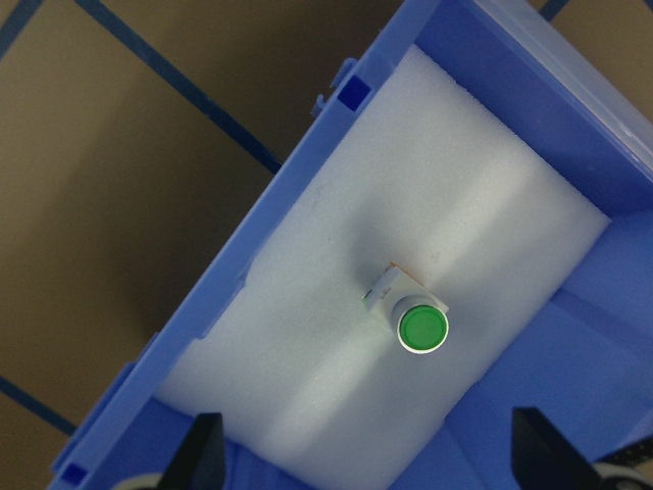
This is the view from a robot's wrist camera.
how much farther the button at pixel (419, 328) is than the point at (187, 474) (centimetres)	16.2
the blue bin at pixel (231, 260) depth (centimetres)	19.6
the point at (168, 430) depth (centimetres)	30.3
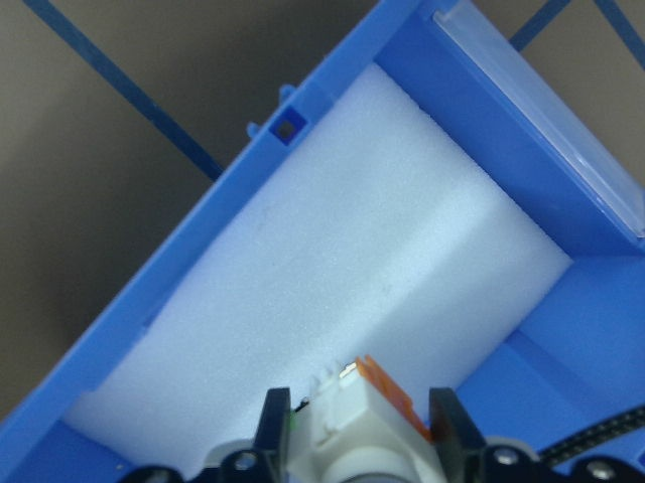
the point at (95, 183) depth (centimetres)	23.0
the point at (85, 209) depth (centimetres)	23.2
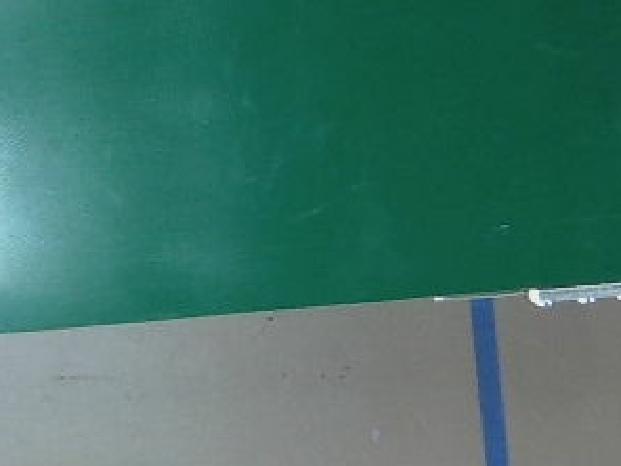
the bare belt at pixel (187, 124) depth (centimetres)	34.3
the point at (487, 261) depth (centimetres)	35.0
